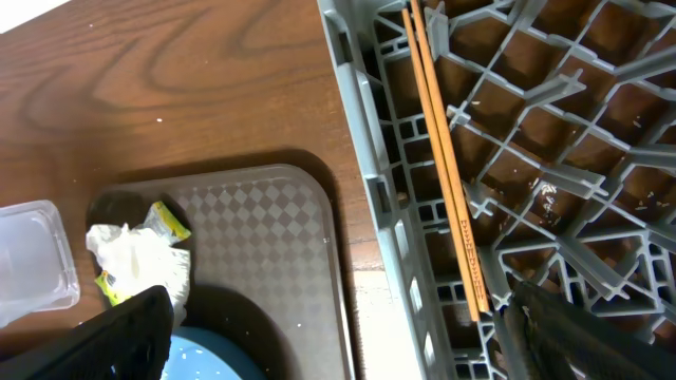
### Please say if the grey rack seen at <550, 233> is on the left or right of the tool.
Right, I think.

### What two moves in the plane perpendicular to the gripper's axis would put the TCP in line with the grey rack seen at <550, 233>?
Move the gripper 15.2 centimetres to the right and 5.9 centimetres down.

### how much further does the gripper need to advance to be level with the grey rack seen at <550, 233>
That'd be 13.6 centimetres.

